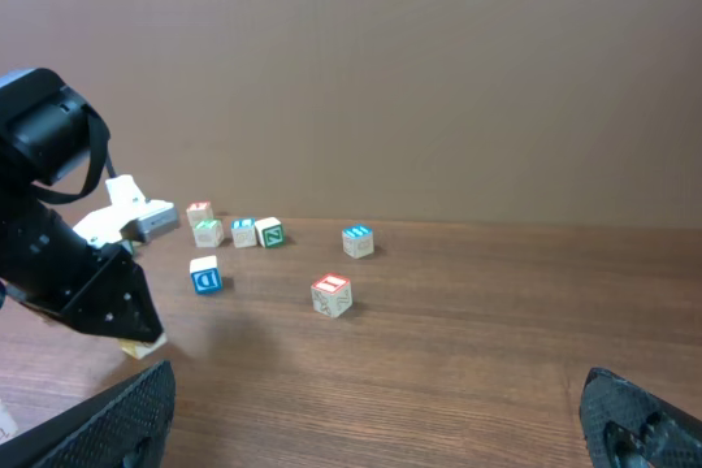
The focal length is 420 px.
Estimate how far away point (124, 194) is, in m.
0.371
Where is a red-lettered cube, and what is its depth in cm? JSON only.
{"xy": [333, 293], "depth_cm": 41.4}
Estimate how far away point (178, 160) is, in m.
0.675
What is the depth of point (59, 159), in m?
0.292
